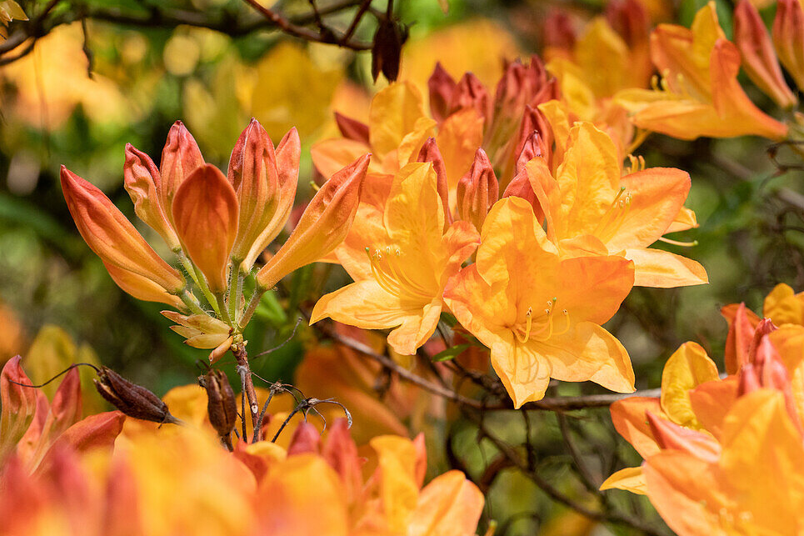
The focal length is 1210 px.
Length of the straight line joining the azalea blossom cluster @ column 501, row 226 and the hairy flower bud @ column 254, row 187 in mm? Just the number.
62
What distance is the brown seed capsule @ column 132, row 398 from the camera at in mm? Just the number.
292
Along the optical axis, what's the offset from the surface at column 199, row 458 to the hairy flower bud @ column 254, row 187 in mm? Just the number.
66
